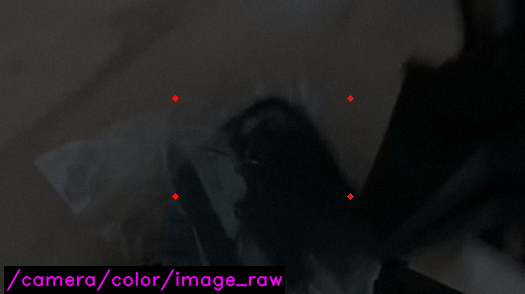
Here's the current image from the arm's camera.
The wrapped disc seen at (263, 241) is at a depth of 13.0 cm.
